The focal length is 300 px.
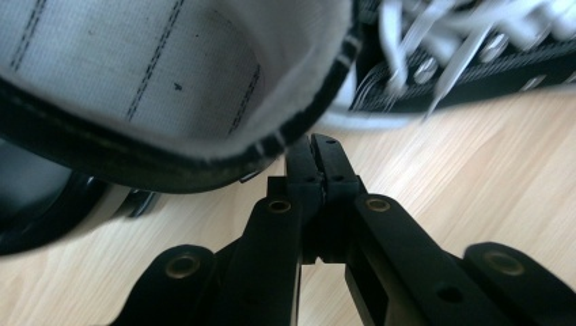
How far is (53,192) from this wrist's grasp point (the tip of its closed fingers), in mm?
102

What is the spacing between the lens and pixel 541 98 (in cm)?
20.7

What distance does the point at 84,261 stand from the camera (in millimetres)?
218

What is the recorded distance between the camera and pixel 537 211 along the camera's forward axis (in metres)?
0.209

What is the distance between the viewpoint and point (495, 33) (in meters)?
0.140

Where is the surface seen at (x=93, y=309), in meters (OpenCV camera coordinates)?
(-0.146, 0.109, 0.219)

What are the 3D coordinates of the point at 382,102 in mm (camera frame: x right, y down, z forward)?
(55, -35, 171)

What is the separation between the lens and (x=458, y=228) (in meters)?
0.211

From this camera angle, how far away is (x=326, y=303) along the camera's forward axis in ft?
0.706

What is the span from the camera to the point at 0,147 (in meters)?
0.117

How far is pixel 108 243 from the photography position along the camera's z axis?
218mm

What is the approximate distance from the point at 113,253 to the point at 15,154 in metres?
0.125

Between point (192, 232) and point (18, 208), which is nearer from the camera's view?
point (18, 208)

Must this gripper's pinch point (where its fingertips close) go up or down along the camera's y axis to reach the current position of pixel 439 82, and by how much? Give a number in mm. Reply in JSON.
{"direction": "up", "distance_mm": 51}

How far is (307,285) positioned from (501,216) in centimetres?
14.9

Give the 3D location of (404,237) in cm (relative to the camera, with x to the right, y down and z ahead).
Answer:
(2.5, 1.6, 6.4)

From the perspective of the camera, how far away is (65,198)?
0.112 meters

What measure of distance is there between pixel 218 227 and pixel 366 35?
160 mm

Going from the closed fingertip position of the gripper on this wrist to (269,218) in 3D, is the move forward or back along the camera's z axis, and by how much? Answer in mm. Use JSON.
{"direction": "back", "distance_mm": 40}

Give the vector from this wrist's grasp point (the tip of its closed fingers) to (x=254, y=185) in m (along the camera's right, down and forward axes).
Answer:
(-0.034, 0.009, 0.100)

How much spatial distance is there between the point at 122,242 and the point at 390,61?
0.718 feet

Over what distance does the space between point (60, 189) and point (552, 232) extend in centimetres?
29.6

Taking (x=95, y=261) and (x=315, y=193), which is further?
(x=95, y=261)

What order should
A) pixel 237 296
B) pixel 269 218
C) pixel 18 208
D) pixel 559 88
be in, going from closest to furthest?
pixel 237 296 < pixel 269 218 < pixel 18 208 < pixel 559 88

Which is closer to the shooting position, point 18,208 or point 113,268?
point 18,208

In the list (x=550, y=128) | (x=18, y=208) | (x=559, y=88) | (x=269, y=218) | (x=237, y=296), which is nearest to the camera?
(x=237, y=296)

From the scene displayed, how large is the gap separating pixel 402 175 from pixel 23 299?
29.6 centimetres
